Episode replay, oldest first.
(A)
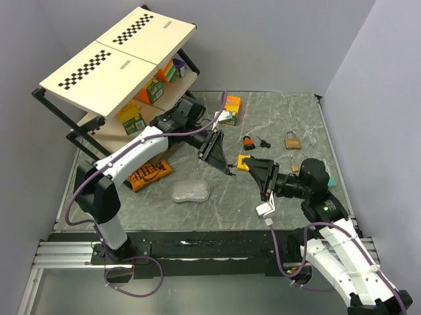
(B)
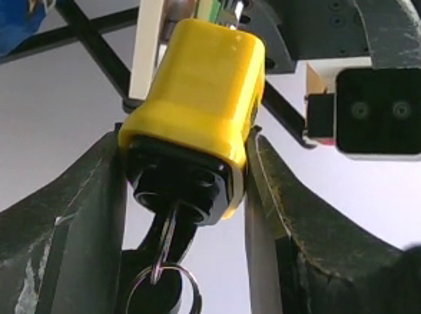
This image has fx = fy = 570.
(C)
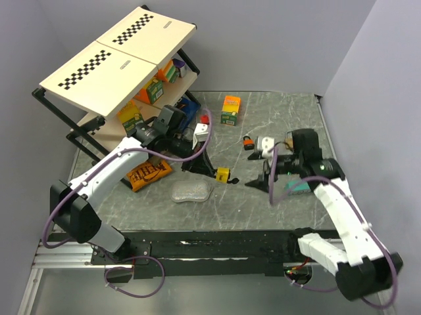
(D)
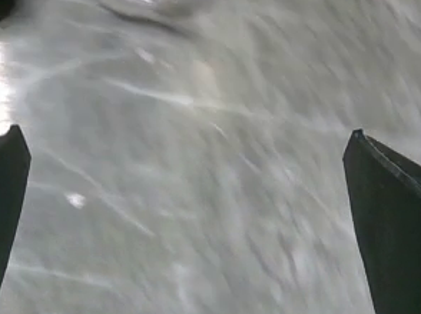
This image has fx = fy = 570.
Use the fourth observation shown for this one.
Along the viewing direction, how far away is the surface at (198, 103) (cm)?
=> 38.4 centimetres
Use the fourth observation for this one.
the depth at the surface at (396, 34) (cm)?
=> 40.5 centimetres
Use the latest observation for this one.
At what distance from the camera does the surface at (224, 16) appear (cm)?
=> 39.3 centimetres
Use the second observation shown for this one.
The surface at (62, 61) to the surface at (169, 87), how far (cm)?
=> 69.7 centimetres
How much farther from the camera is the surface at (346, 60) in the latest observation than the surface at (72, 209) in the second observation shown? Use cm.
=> 30.2 centimetres
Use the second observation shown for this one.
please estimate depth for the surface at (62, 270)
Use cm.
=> 8.5 centimetres
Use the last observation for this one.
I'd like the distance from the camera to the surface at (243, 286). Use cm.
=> 37.2 centimetres
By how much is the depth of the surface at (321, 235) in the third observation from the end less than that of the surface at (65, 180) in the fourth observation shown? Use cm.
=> 28.4 centimetres
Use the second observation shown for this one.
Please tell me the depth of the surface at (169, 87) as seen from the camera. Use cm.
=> 12.6 centimetres
